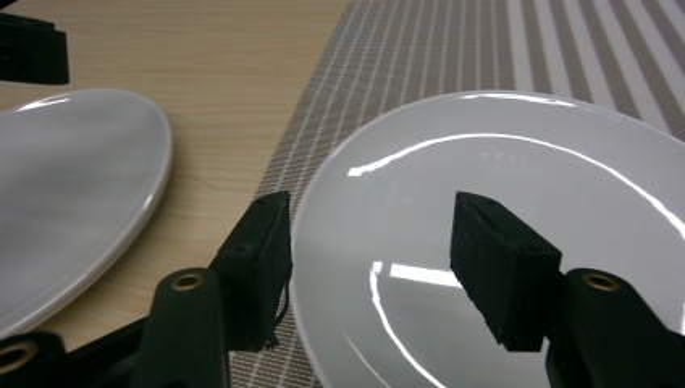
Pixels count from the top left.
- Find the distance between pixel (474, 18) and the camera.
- 12.1 inches
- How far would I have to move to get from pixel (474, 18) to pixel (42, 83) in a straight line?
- 12.3 inches
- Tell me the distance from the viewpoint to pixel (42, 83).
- 6.1 inches
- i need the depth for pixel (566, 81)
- 9.5 inches
